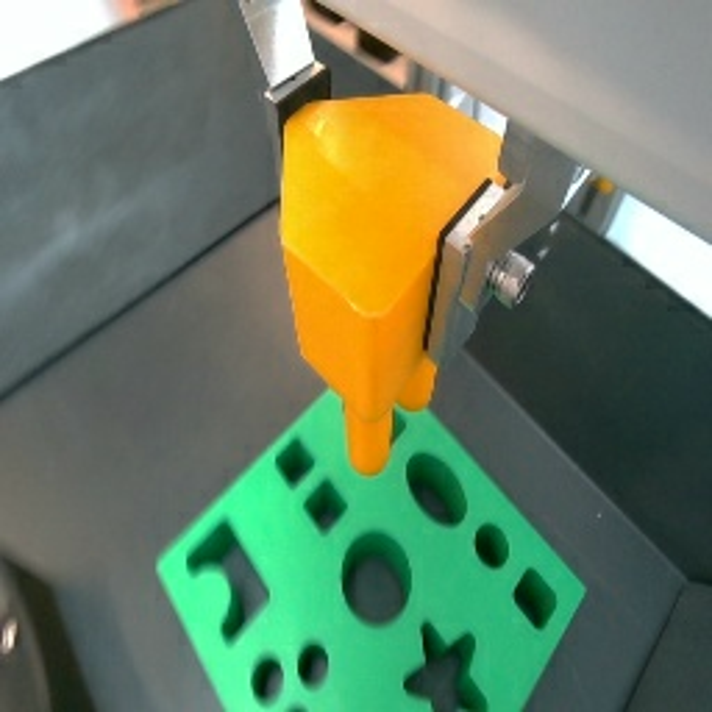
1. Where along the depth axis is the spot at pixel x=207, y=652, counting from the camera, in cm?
Estimated at 30.2 centimetres.
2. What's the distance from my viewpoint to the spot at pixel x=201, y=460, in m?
The camera is 0.420 metres from the spot at pixel x=201, y=460.
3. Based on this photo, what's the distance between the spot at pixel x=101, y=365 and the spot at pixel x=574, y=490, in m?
They're about 0.494 metres apart.
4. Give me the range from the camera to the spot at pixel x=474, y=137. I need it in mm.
130 millimetres.
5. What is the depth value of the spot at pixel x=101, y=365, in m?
Its depth is about 0.470 metres.
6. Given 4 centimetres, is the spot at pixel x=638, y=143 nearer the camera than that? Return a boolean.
False
